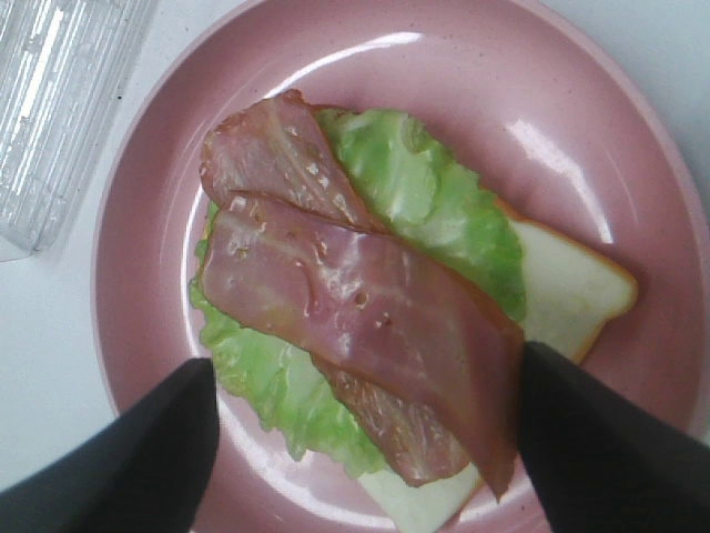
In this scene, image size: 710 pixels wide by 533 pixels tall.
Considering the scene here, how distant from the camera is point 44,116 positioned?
267 millimetres

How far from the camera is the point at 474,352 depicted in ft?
0.390

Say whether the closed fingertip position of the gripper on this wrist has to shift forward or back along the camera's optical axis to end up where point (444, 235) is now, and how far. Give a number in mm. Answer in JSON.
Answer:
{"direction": "forward", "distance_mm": 45}

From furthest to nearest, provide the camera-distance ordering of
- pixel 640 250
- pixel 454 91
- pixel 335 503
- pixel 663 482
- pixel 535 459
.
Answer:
1. pixel 335 503
2. pixel 454 91
3. pixel 640 250
4. pixel 535 459
5. pixel 663 482

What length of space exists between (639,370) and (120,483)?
14.4cm

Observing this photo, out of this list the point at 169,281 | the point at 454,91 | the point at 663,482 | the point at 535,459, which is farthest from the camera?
the point at 169,281

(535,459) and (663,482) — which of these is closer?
(663,482)

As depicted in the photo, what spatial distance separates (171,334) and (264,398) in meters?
0.060

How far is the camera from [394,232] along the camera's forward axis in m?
0.171

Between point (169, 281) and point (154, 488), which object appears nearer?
point (154, 488)

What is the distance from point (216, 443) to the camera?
12.1 cm

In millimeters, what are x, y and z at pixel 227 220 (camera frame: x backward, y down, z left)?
(-191, -9, 44)

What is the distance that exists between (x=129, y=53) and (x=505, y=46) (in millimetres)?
167

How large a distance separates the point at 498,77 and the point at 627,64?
39 millimetres

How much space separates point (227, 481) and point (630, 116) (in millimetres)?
185

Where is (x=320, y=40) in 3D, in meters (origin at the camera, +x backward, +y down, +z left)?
(-0.199, -0.073, 0.013)

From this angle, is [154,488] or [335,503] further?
[335,503]

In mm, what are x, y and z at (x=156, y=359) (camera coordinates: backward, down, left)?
(-223, 45, 79)

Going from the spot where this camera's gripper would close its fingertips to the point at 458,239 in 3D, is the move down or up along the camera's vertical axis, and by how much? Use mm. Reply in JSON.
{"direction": "up", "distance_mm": 33}

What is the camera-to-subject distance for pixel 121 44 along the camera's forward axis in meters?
0.249

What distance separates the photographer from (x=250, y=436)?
0.218 meters

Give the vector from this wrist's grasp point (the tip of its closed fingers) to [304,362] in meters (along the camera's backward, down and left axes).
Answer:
(-0.061, 0.007, 0.017)

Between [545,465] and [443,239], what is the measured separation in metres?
0.075

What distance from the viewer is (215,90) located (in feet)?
0.697

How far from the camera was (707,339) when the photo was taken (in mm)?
142

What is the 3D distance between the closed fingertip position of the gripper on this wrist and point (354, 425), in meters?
0.059

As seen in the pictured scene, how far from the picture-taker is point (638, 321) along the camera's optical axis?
16.4cm
